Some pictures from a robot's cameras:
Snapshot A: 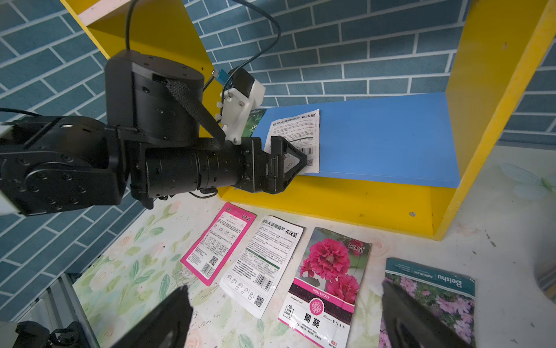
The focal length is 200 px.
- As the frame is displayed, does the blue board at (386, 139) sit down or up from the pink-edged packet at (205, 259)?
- up
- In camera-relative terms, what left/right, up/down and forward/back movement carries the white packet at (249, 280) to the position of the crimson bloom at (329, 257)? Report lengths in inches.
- right by 6.0 inches, then up by 1.9 inches, then back by 0.6 inches
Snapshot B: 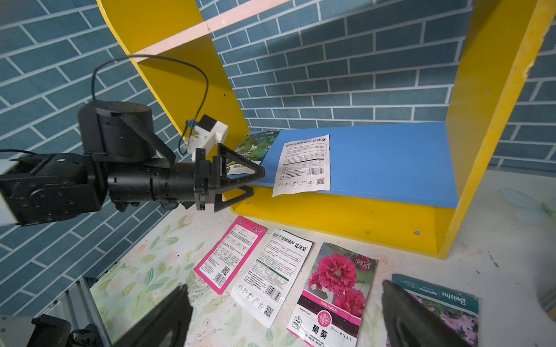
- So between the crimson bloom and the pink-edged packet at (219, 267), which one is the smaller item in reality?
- the crimson bloom
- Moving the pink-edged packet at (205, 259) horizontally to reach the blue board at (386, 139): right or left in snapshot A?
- right
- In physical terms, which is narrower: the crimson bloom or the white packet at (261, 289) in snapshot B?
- the crimson bloom
